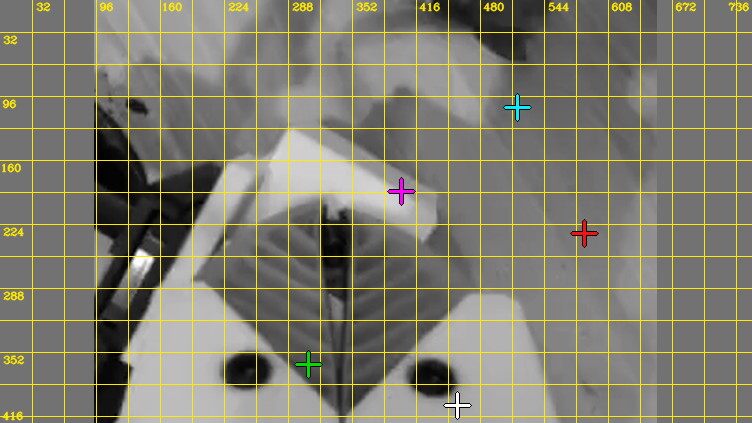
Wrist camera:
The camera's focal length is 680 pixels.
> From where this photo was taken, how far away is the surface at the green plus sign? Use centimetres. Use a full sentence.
The camera sees the surface at the green plus sign at a depth of 12.9 cm.
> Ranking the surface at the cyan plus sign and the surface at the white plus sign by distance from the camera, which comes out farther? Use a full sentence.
Seen from the camera, of the surface at the cyan plus sign and the surface at the white plus sign the further one is the surface at the cyan plus sign.
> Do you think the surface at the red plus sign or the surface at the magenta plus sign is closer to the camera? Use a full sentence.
Checking the surface at the red plus sign against the surface at the magenta plus sign, the one with less depth is the surface at the magenta plus sign.
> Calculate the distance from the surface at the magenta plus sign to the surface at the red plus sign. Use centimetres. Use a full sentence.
The surface at the red plus sign lies at a distance from the surface at the magenta plus sign of about 18.0 cm.
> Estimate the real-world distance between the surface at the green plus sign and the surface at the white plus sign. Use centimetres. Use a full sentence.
distance from the surface at the green plus sign to the surface at the white plus sign is roughly 2.9 cm
